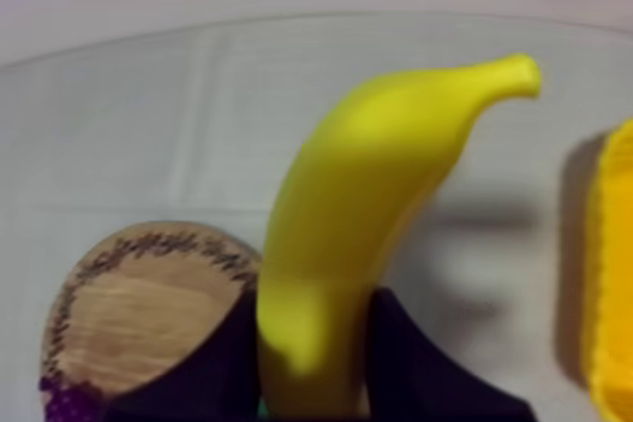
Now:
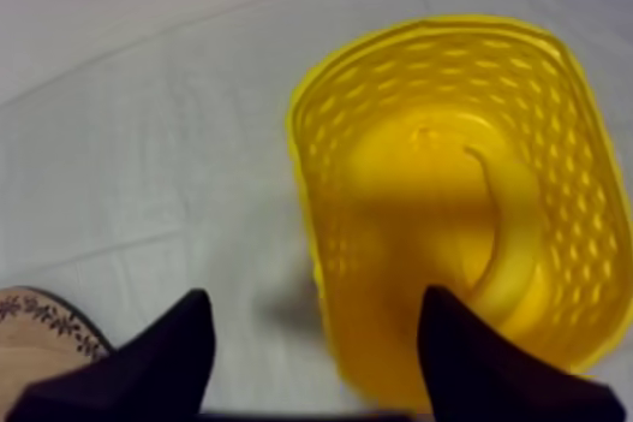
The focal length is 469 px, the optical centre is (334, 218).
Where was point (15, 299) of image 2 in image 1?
[191, 237]
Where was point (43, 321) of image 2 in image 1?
[224, 270]
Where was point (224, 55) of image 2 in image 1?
[483, 60]
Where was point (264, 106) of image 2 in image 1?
[519, 123]
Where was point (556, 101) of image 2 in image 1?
out of view
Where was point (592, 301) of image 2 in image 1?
out of view
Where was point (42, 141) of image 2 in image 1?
[257, 79]
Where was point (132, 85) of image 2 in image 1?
[379, 56]
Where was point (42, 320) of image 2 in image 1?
[223, 268]
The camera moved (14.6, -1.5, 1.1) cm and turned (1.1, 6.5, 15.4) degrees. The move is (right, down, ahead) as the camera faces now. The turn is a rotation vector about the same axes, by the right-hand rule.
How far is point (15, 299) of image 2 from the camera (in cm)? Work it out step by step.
Same point in image 1: (191, 237)
Lens distortion: too large to triangulate
Depth: about 36.6 cm
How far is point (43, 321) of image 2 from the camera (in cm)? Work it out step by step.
Same point in image 1: (224, 270)
Lens distortion: too large to triangulate
Depth: about 35.8 cm
